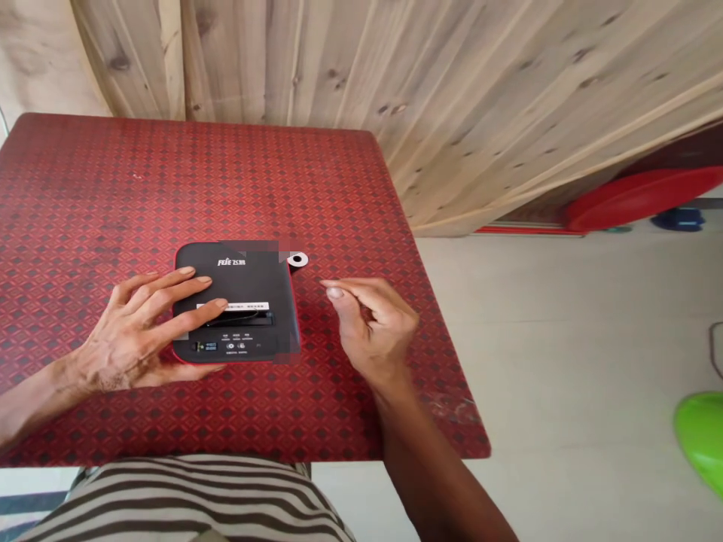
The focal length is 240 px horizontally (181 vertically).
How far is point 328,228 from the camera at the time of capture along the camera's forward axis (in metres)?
0.437

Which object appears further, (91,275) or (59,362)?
(91,275)

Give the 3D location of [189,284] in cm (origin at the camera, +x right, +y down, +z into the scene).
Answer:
(-13.6, 1.6, 17.9)

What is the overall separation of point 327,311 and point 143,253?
10.60 inches

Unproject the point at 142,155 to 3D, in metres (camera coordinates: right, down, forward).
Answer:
(-0.346, -0.281, 0.309)

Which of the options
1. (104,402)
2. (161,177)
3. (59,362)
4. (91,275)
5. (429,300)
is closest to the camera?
(59,362)

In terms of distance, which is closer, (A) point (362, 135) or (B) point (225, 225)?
(B) point (225, 225)

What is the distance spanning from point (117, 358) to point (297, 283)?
267 mm

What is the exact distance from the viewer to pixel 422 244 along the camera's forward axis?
5.764 feet

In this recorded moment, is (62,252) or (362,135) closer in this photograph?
(62,252)

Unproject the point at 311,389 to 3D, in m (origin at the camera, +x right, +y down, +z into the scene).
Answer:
(-0.053, 0.194, 0.319)

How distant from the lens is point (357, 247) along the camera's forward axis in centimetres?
45.2

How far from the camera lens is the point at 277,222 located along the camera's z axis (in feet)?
1.287

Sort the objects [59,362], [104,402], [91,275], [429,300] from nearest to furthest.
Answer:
[59,362] → [104,402] → [91,275] → [429,300]

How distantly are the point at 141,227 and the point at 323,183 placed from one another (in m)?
0.342

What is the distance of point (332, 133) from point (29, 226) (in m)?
0.606

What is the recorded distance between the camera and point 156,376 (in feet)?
0.528

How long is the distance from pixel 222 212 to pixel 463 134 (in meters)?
0.822

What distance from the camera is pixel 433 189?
1.174 meters

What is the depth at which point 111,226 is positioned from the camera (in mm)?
241

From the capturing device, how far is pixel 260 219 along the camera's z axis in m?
0.378

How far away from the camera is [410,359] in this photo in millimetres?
415

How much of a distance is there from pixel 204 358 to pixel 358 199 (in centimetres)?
43.4
